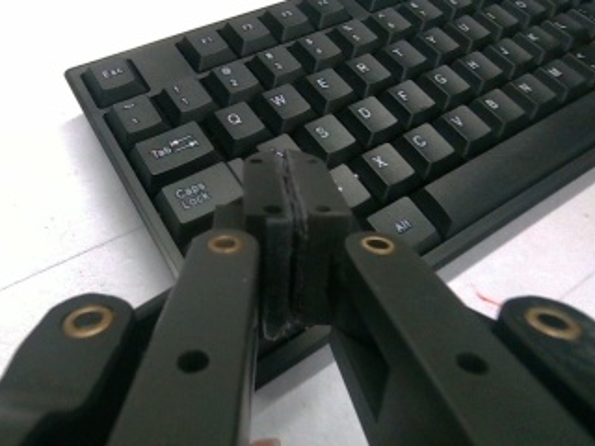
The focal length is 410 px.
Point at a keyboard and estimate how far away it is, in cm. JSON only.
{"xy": [458, 101], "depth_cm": 15.1}
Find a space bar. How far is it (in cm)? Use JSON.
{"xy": [465, 194], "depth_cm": 12.8}
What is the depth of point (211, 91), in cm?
14.7
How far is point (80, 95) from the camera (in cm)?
14.0
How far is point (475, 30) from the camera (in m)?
0.168
